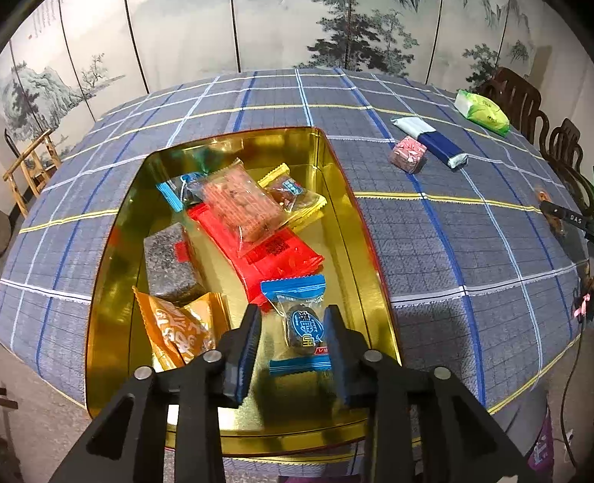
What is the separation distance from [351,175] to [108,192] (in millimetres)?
311

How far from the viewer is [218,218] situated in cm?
17.8

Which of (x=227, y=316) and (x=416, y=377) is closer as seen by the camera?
(x=416, y=377)

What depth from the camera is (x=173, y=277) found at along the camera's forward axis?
141 millimetres

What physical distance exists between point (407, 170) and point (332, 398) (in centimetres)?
24.2

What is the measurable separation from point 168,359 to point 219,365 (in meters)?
0.058

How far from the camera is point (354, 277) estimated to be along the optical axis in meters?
0.168

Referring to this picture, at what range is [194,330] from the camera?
12.1 centimetres

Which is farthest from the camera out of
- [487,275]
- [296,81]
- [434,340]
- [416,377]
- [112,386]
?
[296,81]

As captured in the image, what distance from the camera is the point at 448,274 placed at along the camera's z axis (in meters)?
0.172

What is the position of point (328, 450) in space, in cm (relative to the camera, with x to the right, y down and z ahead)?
(2.0, 13.1, 10.4)

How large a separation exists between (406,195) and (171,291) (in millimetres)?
229

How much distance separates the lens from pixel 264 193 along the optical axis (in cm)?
17.2

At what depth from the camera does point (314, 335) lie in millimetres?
125

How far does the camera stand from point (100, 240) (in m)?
0.193

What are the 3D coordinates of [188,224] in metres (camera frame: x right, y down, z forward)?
(-0.099, -0.016, 0.200)

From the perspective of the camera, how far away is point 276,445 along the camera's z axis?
0.340 ft

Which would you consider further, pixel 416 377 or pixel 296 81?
pixel 296 81

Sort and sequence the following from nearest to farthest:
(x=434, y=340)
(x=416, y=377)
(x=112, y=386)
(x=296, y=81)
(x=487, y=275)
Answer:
(x=416, y=377) → (x=112, y=386) → (x=434, y=340) → (x=487, y=275) → (x=296, y=81)

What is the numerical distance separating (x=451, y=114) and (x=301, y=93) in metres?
0.340

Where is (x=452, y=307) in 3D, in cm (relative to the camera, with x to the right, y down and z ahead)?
(12.6, 5.2, 15.5)

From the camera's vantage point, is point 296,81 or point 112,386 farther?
point 296,81

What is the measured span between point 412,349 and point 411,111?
42.0 cm
